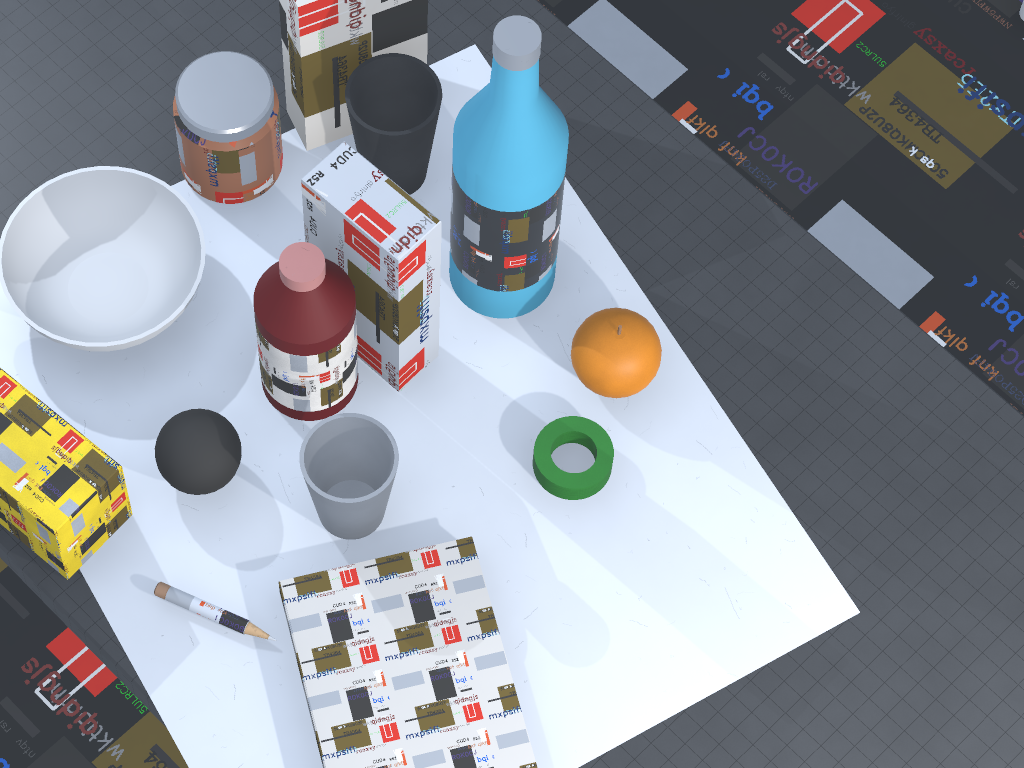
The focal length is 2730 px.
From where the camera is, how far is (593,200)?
198.6cm

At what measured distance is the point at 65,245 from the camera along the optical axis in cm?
194.3

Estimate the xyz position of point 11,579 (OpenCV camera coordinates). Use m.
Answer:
(-0.516, 0.201, 2.813)

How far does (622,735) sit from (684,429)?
23.0cm

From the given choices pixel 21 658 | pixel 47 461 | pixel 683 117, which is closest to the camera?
pixel 47 461

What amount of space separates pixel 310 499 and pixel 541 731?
0.229m

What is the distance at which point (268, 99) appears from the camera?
1899 mm

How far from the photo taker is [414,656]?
5.915 ft

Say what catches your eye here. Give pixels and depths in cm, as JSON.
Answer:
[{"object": "jar", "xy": [228, 127], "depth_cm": 188.8}, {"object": "bowl", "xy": [102, 258], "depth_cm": 194.5}]

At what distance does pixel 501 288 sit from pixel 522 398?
0.259 ft

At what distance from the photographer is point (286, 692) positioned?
5.931 ft

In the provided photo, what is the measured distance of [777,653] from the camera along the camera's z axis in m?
1.832

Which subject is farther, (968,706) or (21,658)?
(21,658)

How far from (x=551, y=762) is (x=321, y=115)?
0.500 meters

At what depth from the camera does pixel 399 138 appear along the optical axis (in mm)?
1890

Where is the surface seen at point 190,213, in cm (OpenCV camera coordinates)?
(-22.5, -11.9, 191.0)

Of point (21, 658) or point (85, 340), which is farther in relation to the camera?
point (21, 658)

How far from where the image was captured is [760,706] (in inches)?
71.47
